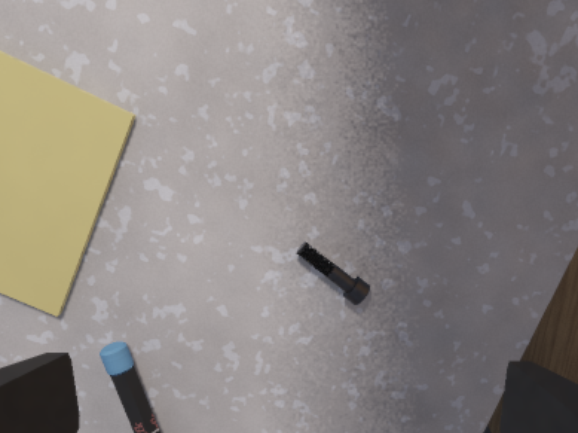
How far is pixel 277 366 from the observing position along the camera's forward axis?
0.738 ft

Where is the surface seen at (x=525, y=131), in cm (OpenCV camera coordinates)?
(8.2, -2.9, 19.8)

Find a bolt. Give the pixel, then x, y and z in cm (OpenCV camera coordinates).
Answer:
[335,274], at (1.7, 2.1, 20.7)

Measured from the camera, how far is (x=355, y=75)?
0.198m

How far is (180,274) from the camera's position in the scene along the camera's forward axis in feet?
0.718

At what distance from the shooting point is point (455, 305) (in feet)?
0.703

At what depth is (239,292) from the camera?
0.718ft

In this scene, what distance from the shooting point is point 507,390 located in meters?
0.119

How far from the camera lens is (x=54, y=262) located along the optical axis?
0.713 feet

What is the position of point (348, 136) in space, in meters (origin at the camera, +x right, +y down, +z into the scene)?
(0.021, -0.028, 0.203)

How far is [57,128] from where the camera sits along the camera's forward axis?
0.675 ft
